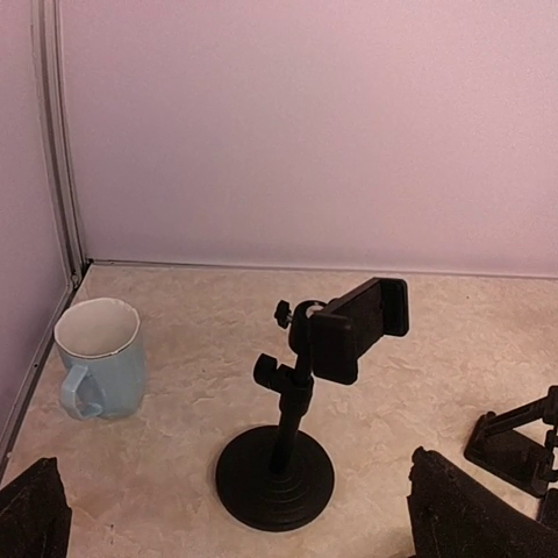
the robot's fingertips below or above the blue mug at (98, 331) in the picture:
below
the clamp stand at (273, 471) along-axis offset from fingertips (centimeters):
16.9
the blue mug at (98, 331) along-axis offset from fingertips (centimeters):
27.3
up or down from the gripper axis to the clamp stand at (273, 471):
down
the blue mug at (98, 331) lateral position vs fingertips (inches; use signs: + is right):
-5.3
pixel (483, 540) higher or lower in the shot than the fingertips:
lower
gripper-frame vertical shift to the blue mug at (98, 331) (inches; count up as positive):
-5.3
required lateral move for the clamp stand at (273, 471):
right
